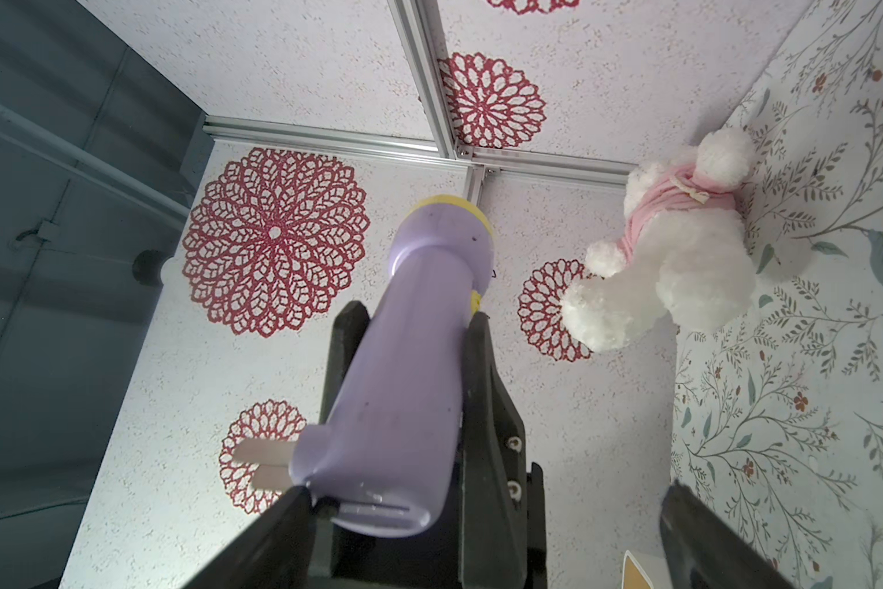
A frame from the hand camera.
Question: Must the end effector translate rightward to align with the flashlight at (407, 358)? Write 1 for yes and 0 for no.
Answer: 0

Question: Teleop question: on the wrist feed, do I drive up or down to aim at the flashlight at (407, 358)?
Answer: That's a move up.

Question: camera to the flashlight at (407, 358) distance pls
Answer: I'd say 11.0 cm.

